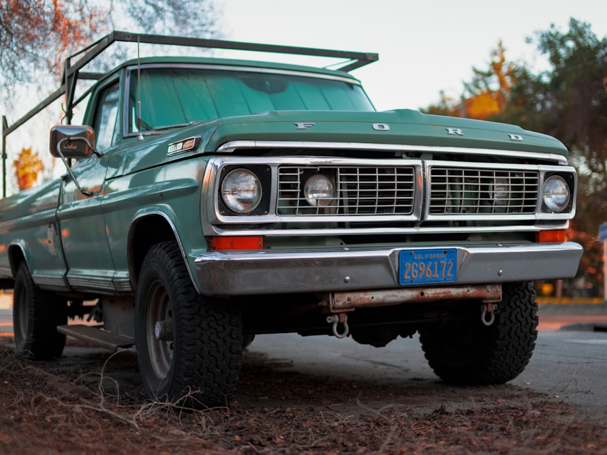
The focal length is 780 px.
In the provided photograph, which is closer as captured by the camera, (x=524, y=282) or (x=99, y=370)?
(x=524, y=282)

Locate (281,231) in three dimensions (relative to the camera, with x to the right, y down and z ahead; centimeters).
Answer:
(-11, 2, 388)

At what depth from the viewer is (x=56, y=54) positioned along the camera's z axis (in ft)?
34.8

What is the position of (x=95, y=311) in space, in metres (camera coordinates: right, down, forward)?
(-1.67, 0.68, 6.30)

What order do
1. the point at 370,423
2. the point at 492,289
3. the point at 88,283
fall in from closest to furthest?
the point at 370,423
the point at 492,289
the point at 88,283

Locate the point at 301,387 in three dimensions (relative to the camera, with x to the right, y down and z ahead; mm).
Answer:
(-14, 1118, 5446)

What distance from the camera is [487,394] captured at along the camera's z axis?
4.75 meters

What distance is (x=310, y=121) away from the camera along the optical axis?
3.98 meters

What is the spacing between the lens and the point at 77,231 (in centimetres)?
584

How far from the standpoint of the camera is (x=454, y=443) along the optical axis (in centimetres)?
325

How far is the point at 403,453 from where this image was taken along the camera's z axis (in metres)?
3.09

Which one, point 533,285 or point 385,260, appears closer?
point 385,260

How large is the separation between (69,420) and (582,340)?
19.8ft

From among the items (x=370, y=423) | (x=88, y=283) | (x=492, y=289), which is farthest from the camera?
(x=88, y=283)

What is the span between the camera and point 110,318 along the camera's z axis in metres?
5.95

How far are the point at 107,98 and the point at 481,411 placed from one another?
3.62 m

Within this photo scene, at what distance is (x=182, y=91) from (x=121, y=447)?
9.40 ft

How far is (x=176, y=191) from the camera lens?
407 centimetres

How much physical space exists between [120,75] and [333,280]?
2.63 meters

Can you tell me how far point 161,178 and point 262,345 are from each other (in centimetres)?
517

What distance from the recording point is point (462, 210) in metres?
4.40

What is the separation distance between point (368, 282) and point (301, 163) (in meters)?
0.68

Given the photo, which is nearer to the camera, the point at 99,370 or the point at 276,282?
the point at 276,282
